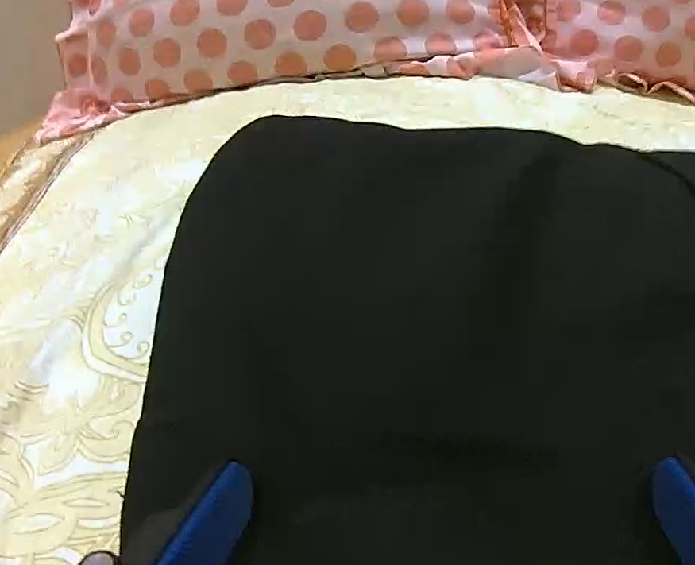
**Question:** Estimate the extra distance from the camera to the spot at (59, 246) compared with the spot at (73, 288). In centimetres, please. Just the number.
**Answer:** 3.3

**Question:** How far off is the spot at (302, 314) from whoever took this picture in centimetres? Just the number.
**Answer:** 14.4

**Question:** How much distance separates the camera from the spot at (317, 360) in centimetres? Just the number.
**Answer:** 13.4

